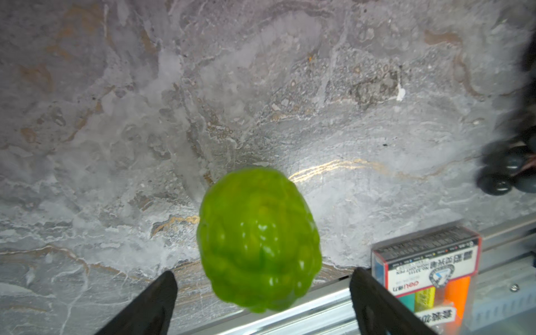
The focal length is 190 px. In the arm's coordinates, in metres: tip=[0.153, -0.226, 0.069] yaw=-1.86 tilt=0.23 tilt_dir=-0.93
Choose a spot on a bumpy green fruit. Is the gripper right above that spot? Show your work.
Bumpy green fruit: at (258, 240)
Where the gripper would land: (261, 280)
Gap right in the image ≈ -0.003 m
Gap up in the image ≈ 0.026 m
Image right, in the arm's axes = (cos(yaw), sin(yaw)) = (cos(-1.86), sin(-1.86)) = (-0.285, -0.958)
Image up, in the arm's axes = (-sin(yaw), cos(yaw)) = (0.958, -0.285)
Move = gap right × image right + gap up × image up = -0.003 × (-0.285, -0.958) + 0.026 × (0.958, -0.285) = (0.026, -0.005) m
Target = tip + move = (0.153, -0.226) + (0.026, -0.005) = (0.179, -0.231) m
Length of the move = √(0.026² + (-0.005)²) = 0.026 m
Lined up (within 0.02 m)? 0.026 ≥ 0.02, so no
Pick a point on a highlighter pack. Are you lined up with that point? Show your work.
Highlighter pack: at (426, 269)
Where the gripper would land: (261, 280)
Gap right in the image ≈ 0.153 m
Gap up in the image ≈ -0.049 m (measured in the arm's xy plane; from this camera angle, the point appears above the landing spot)
Image right, in the arm's axes = (cos(yaw), sin(yaw)) = (cos(-1.86), sin(-1.86)) = (-0.285, -0.958)
Image up, in the arm's axes = (-sin(yaw), cos(yaw)) = (0.958, -0.285)
Move = gap right × image right + gap up × image up = 0.153 × (-0.285, -0.958) + (-0.049) × (0.958, -0.285) = (-0.091, -0.133) m
Target = tip + move = (0.153, -0.226) + (-0.091, -0.133) = (0.062, -0.359) m
Length of the move = √((-0.091)² + (-0.133)²) = 0.161 m
Lined up (within 0.02 m)? 0.161 ≥ 0.02, so no
